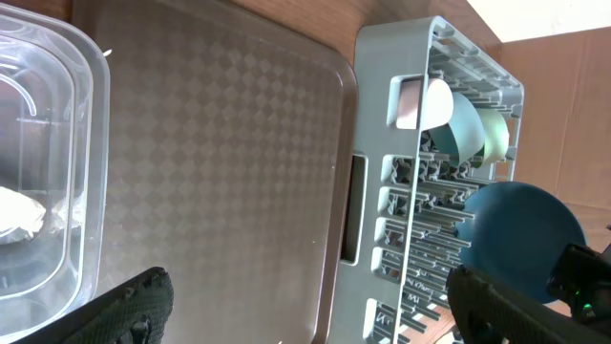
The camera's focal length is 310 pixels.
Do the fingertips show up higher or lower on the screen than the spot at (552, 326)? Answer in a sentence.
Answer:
In the image, the fingertips appear higher than the spot at (552, 326).
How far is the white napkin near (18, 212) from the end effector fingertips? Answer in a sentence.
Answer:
Right now, the white napkin is 192 millimetres from the gripper tips.
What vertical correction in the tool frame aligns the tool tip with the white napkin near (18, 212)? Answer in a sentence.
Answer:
The up/down move of the end effector in its own frame that lines it up with the white napkin near (18, 212) is 29 millimetres down.
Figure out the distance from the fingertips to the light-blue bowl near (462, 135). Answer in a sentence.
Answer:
The light-blue bowl is located 415 millimetres from the end effector's fingertips.
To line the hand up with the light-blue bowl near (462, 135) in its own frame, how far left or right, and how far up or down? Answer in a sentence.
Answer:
The in-plane displacement from the gripper axis to the light-blue bowl near (462, 135) amounts to 219 millimetres to the right and 72 millimetres down.
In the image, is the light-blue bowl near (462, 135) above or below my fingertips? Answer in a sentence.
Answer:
In the image, the light-blue bowl near (462, 135) is above the fingertips.
